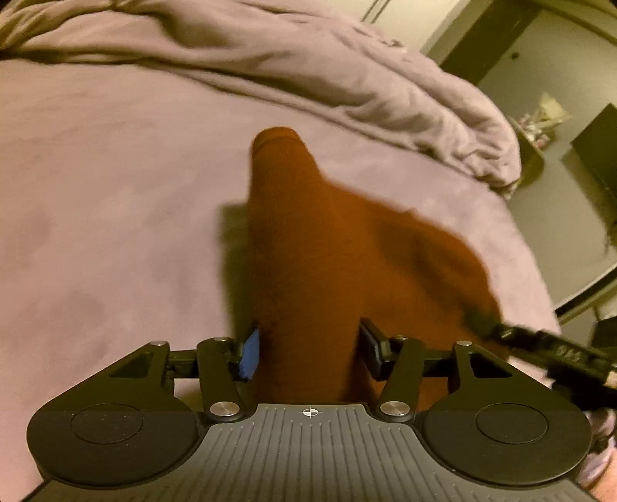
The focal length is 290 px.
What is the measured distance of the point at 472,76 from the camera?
7.986 ft

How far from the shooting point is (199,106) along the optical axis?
0.325 m

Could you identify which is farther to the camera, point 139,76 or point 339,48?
point 339,48

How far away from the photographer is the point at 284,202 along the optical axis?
15.5cm

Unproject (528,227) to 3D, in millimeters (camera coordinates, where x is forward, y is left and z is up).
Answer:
(1699, -1654, 202)

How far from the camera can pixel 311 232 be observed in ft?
0.489

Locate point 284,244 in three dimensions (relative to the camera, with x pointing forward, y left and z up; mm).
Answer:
(147, 12, 5)

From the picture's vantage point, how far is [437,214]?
430 mm

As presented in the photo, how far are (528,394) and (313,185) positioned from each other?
0.478 feet

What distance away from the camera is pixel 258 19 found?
36.8 cm

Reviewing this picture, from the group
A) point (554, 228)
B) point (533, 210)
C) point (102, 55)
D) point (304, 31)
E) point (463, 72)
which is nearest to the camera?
point (102, 55)

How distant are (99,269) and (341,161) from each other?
326 mm

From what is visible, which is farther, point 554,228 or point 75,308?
point 554,228

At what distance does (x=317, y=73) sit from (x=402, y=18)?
1.817 metres

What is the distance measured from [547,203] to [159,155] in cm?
232.8

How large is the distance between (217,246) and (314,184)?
104 millimetres

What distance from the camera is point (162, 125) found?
0.276 m

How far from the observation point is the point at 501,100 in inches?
79.81

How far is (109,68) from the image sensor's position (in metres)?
0.293

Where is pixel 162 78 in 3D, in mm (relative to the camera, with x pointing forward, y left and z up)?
(327, 218, 262)

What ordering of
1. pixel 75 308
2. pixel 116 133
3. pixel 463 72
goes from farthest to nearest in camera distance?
pixel 463 72
pixel 116 133
pixel 75 308

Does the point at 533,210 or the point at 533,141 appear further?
the point at 533,210

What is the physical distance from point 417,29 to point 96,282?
2.289 meters
